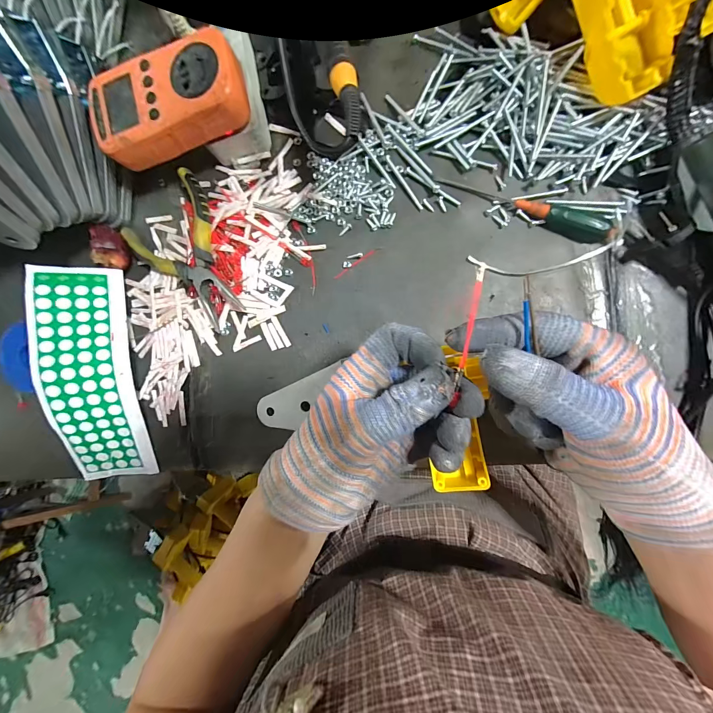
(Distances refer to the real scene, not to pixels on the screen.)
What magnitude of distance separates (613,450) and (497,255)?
0.185m

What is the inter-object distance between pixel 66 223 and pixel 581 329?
0.412 metres

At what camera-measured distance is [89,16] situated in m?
0.307

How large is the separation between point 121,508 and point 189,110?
1478 mm

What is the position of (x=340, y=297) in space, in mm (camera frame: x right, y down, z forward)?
(-15, -55, 296)

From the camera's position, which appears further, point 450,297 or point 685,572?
point 450,297

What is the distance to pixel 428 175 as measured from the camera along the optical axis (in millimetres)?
281

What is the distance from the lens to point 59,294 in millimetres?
289

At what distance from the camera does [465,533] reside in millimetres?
288

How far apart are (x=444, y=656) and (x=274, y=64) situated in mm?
468

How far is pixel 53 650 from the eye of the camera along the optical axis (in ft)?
4.151

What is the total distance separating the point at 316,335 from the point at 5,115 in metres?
0.274

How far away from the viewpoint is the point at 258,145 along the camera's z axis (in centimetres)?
29.4

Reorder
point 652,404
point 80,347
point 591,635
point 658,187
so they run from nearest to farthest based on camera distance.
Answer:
point 652,404 < point 591,635 < point 658,187 < point 80,347

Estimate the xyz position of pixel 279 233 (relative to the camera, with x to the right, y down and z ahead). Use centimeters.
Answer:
(-7.3, -11.6, 30.0)

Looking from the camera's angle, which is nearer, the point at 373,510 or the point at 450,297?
the point at 450,297

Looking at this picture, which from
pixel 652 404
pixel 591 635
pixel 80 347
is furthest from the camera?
pixel 80 347

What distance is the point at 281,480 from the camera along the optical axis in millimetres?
175

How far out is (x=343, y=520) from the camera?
185 millimetres

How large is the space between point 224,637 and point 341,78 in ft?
1.152

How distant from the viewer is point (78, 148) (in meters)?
0.279

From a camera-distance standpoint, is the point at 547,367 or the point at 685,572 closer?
the point at 547,367

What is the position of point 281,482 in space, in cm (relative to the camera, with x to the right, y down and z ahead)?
(-4.1, 6.9, 17.5)
